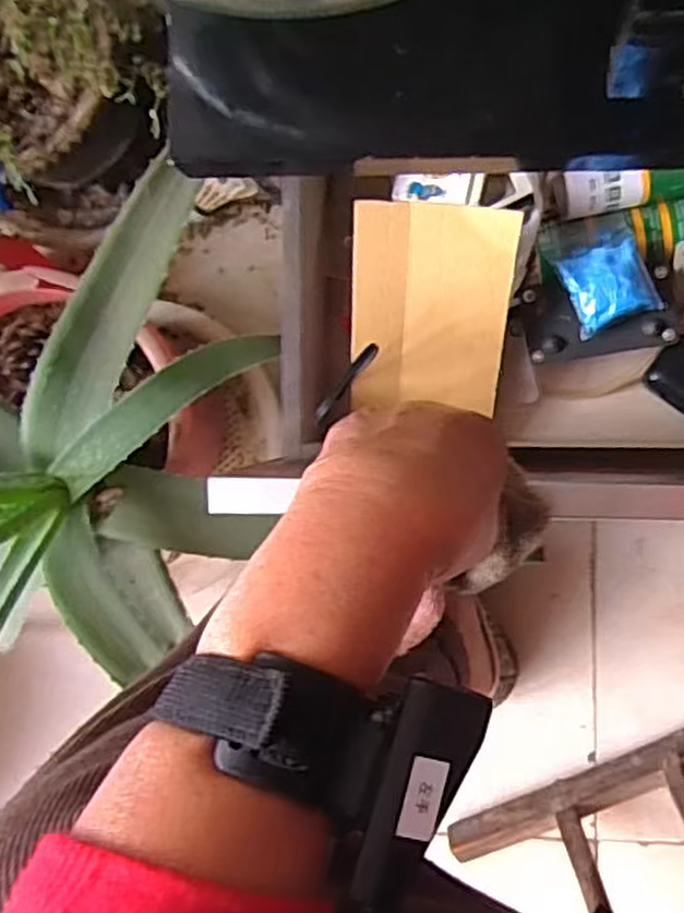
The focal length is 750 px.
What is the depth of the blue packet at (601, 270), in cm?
48.6
